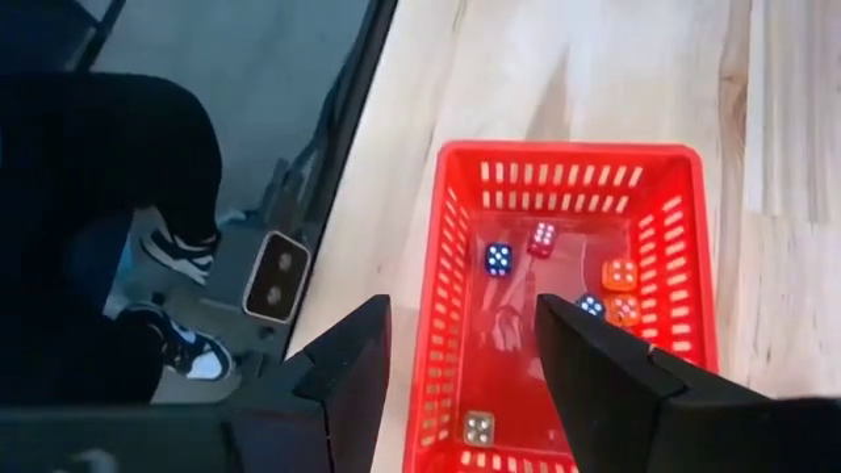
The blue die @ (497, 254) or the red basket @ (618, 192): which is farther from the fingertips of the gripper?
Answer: the red basket
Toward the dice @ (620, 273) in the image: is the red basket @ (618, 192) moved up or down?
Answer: down
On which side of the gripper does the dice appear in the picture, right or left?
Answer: right
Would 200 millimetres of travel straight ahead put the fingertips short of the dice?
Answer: no
